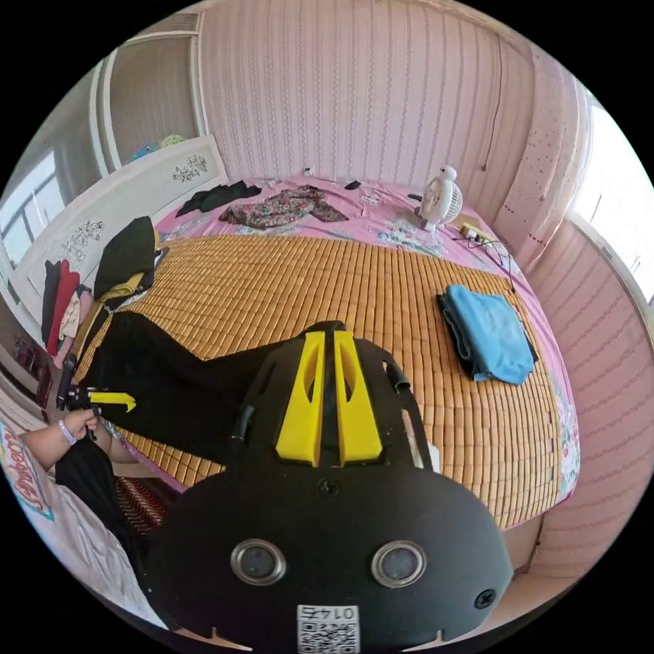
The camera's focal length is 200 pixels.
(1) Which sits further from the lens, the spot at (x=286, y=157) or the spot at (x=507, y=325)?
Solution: spot at (x=286, y=157)
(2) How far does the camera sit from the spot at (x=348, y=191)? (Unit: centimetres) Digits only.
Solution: 97.7
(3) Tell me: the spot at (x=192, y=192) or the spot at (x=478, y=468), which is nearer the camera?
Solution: spot at (x=478, y=468)
